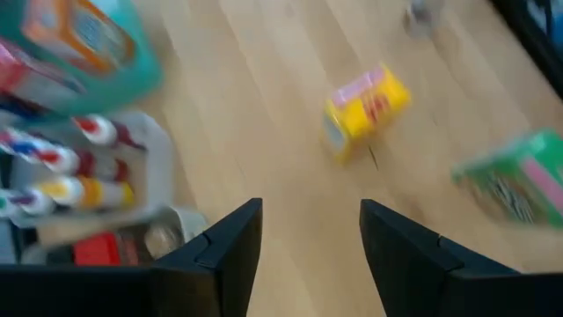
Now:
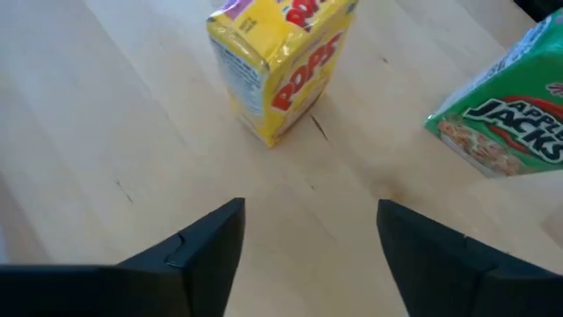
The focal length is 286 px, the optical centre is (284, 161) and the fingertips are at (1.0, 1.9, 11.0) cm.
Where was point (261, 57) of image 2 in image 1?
[348, 130]
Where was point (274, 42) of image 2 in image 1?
[357, 125]
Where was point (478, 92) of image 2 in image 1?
[482, 167]
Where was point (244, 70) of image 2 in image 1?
[336, 131]
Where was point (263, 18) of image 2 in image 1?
[354, 113]
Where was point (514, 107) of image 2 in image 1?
[500, 182]
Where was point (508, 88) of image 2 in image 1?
[497, 170]
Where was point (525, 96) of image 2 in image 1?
[506, 177]
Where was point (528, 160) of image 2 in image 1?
[509, 215]
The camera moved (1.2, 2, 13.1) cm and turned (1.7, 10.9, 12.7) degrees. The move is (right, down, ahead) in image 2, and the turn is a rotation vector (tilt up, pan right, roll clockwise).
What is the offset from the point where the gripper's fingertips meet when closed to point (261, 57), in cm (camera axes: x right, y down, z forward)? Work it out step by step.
Same point in image 1: (348, 130)
Lens distortion: small
Without the rotation = (348, 130) rotated by (-1.7, -10.9, -12.7) degrees = (286, 132)
Parallax in y = 132 − 57 = 75 px
Pixels from centre = 132 − 161 = -29 px
Depth = (focal length × move down − pixels from centre × move ahead) ÷ parallax = (286 × 2 − (-29) × 13.1) ÷ 75 = (572 − (-379.9)) ÷ 75 = 951.9 ÷ 75 = 12.7 cm
Right of the camera = (x − centre x) × depth ÷ focal length = (261 − 284) × 12.7 ÷ 286 = -1.0 cm
Down from the camera = (y − centre y) × depth ÷ focal length = (57 − 161) × 12.7 ÷ 286 = -4.6 cm
Offset = (right, down, depth) − fingertips = (-1.0, -4.6, 12.7) − (1.0, 1.9, 11.0) = (-2.0, -6.5, 1.7) cm
Would closing now pinch that exact spot? no
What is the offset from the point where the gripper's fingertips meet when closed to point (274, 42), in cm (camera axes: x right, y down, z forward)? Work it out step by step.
Same point in image 1: (357, 125)
Lens distortion: small
Without the rotation = (357, 125) rotated by (-1.7, -10.9, -12.7) degrees = (293, 126)
Parallax in y = 126 − 42 = 84 px
Pixels from centre = 126 − 161 = -35 px
Depth = (focal length × move down − pixels from centre × move ahead) ÷ parallax = (286 × 2 − (-35) × 13.1) ÷ 84 = (572 − (-458.5)) ÷ 84 = 1030.5 ÷ 84 = 12.3 cm
Right of the camera = (x − centre x) × depth ÷ focal length = (274 − 284) × 12.3 ÷ 286 = -0.4 cm
Down from the camera = (y − centre y) × depth ÷ focal length = (42 − 161) × 12.3 ÷ 286 = -5.1 cm
Offset = (right, down, depth) − fingertips = (-0.4, -5.1, 12.3) − (1.0, 1.9, 11.0) = (-1.4, -7.0, 1.3) cm
Would closing now pinch that exact spot? no
